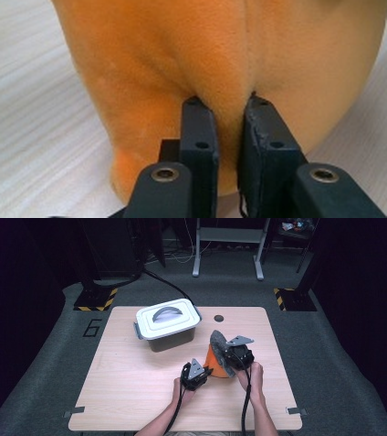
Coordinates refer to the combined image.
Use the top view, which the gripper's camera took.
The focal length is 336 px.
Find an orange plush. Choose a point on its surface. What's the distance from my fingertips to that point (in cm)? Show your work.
Where the fingertips would meet: pixel (224, 129), depth ≈ 11.4 cm
Orange plush: pixel (208, 22), depth ≈ 9.6 cm
Forward = object depth − fingertip depth = 9.6 − 11.4 = -1.8 cm
Right of the fingertips ≈ -0.6 cm
Down from the fingertips ≈ -3.1 cm
Distance = √(forward² + right² + down²) = √((-1.8)² + (-0.6)² + (-3.1)²) = 3.6 cm
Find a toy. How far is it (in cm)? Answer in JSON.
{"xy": [232, 110], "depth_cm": 9.1}
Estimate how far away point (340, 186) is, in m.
0.065
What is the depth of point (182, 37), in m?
0.094
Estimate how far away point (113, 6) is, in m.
0.105
